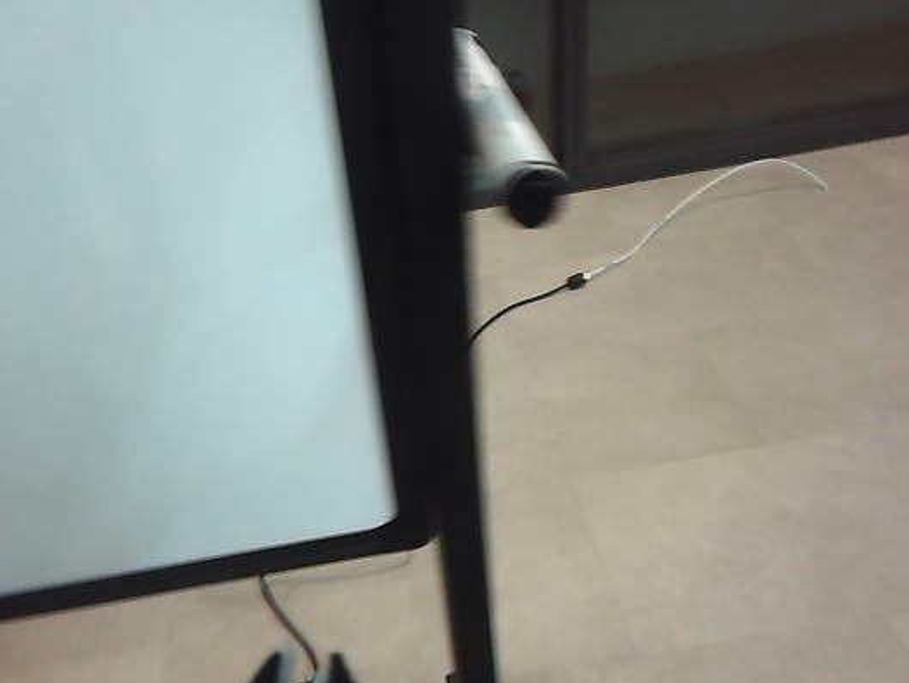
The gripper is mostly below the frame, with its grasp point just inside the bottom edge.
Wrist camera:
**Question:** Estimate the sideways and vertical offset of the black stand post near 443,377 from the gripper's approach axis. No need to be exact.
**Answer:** right 3 cm and down 7 cm

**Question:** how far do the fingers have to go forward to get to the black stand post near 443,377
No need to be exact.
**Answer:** 17 cm

